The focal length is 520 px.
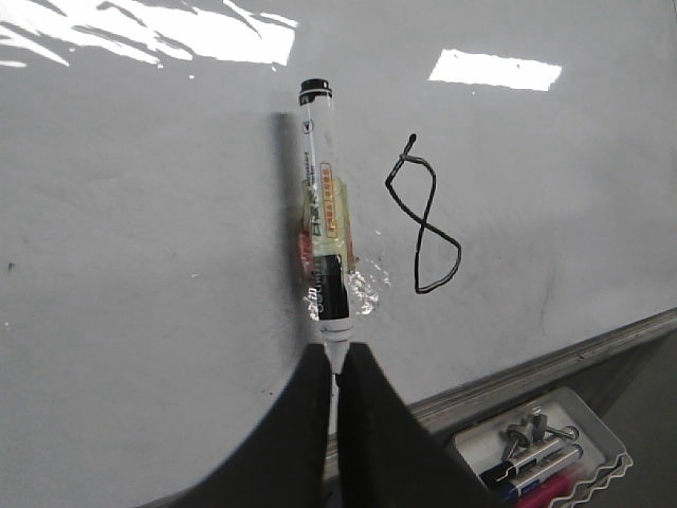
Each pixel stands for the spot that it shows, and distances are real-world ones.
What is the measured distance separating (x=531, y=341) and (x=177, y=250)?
24.6 centimetres

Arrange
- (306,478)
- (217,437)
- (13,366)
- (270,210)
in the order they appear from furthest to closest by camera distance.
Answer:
(270,210) > (217,437) > (13,366) > (306,478)

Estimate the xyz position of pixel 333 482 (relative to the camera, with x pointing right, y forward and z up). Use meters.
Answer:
(-0.003, 0.245, -0.116)

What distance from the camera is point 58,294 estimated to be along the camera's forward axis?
190 mm

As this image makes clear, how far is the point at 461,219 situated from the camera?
322 millimetres

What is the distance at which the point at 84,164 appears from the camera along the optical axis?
199 mm

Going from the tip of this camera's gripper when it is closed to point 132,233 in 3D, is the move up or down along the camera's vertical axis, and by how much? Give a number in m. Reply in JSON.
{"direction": "up", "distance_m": 0.033}

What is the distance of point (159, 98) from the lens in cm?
21.7

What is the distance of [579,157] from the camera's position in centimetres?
41.2

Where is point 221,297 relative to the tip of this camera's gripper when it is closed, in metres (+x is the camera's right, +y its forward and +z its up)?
(-0.050, 0.108, 0.005)

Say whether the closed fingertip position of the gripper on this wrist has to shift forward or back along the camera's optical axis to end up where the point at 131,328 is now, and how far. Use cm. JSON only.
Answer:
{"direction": "forward", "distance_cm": 8.7}

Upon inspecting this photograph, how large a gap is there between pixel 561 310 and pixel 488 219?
0.10m

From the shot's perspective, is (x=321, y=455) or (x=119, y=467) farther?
(x=119, y=467)

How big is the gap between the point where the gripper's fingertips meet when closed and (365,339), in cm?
15.4

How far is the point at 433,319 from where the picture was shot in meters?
0.30

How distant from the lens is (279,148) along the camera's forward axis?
249 millimetres

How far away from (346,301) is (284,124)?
9.0 cm

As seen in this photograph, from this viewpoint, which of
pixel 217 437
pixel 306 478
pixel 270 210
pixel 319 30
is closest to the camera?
pixel 306 478

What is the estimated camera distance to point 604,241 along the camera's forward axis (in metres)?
0.42

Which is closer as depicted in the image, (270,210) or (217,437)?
(217,437)

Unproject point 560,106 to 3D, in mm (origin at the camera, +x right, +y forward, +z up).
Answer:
(169, 403, 97)

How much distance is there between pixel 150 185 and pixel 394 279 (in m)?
0.14

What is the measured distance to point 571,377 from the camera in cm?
36.5

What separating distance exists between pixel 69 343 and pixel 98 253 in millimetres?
34

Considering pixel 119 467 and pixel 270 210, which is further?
pixel 270 210

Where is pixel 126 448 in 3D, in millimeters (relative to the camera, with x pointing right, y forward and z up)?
(-80, 198, -81)

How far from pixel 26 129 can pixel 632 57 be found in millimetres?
502
